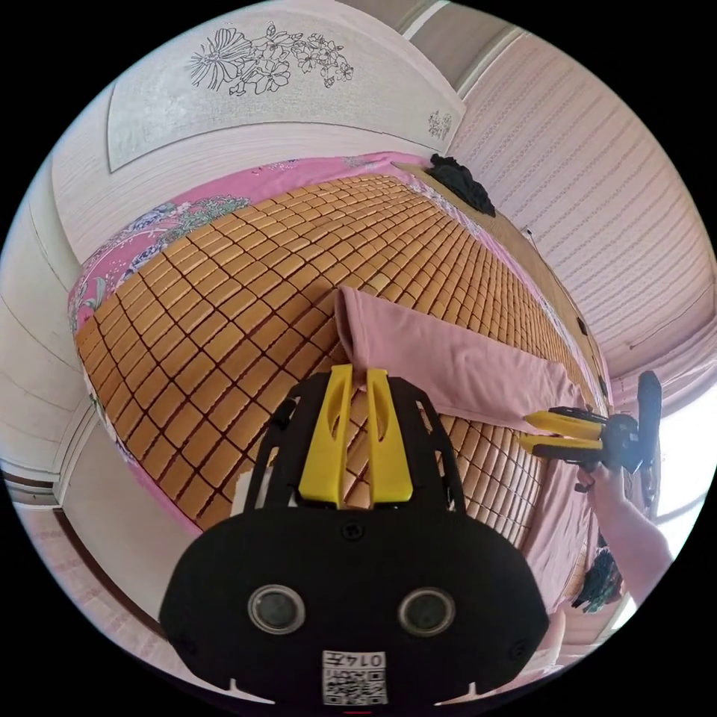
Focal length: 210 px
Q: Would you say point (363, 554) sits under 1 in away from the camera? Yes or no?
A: no
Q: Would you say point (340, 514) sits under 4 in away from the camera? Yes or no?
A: yes
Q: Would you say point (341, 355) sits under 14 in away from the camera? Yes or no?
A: yes
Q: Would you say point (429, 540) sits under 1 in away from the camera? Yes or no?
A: no
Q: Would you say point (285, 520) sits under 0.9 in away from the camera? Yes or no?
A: no
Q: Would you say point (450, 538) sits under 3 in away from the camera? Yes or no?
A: yes
